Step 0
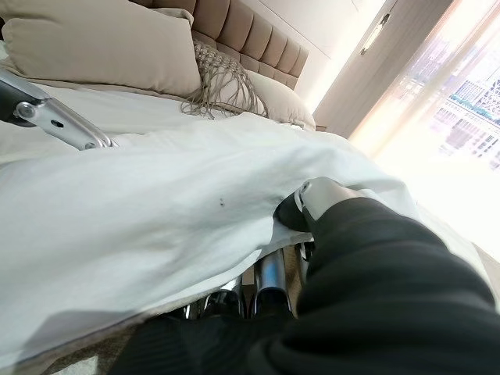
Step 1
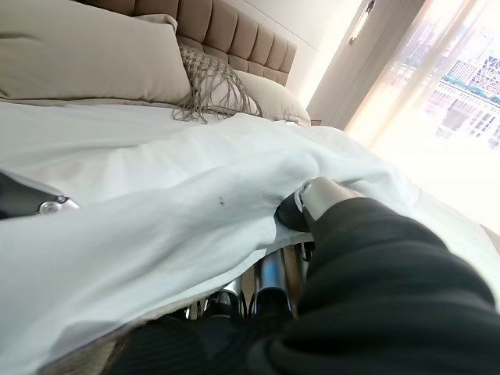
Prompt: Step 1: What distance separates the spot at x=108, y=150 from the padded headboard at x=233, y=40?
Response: About 1.052 m.

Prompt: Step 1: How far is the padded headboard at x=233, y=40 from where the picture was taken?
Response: The depth is 1.253 m.

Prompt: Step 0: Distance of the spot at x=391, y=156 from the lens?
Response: 2.419 m or so.

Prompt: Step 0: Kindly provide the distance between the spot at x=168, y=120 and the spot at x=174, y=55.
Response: It's about 0.294 m.

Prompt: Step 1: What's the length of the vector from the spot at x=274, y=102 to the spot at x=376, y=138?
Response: Estimated: 1.688 m.

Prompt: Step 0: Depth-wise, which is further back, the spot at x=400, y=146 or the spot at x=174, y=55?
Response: My answer is the spot at x=400, y=146.

